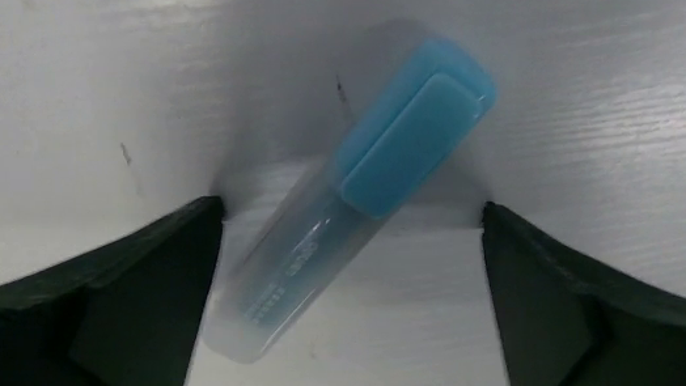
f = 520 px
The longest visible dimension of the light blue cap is 4.7 centimeters.
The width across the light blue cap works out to 2.1 centimeters.
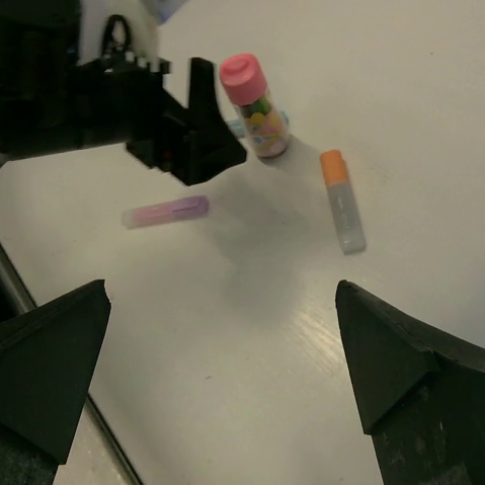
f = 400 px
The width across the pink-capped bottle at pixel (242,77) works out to 3.7 centimeters.
